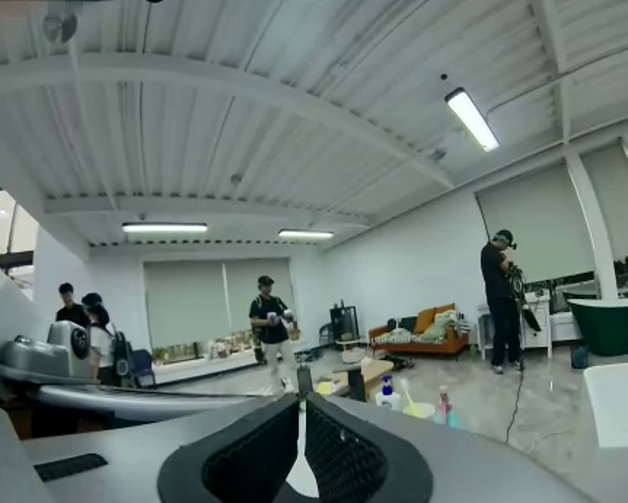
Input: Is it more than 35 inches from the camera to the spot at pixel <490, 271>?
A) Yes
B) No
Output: A
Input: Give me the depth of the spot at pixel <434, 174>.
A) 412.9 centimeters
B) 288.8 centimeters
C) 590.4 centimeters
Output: B
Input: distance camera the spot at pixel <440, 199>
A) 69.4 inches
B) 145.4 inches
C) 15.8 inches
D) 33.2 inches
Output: B
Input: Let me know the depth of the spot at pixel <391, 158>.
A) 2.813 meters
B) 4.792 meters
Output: A
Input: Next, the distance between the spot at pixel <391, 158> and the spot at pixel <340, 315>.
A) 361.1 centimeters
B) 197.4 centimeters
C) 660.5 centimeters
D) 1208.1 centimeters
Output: A
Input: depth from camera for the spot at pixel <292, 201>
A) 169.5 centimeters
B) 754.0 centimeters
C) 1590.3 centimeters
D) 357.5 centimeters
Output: D
